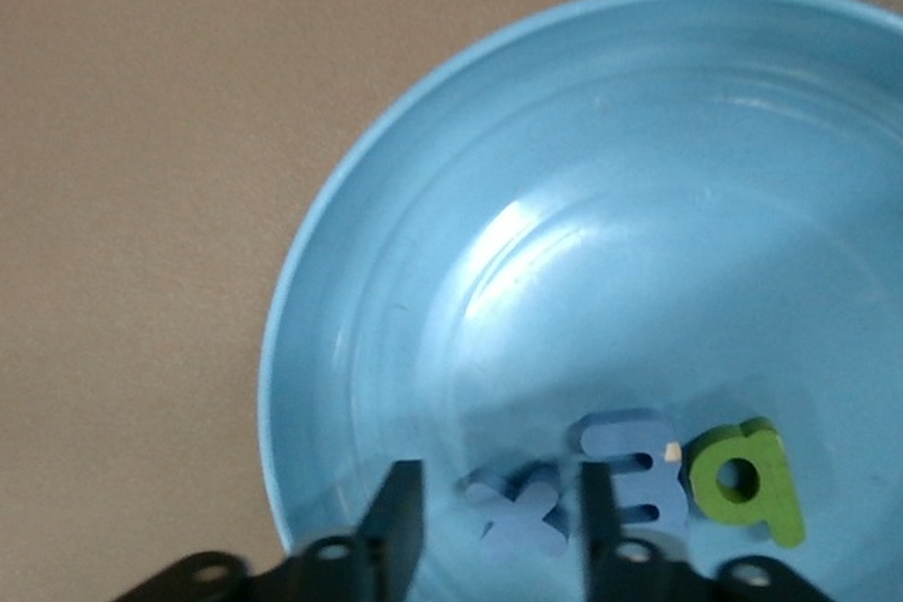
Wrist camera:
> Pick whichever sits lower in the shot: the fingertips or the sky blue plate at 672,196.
The fingertips are lower in the shot.
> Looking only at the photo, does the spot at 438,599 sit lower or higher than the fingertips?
In the photo, the spot at 438,599 appears lower than the fingertips.
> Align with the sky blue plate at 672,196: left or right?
Should be right.
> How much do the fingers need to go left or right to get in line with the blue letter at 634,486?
3.4 centimeters right, approximately.
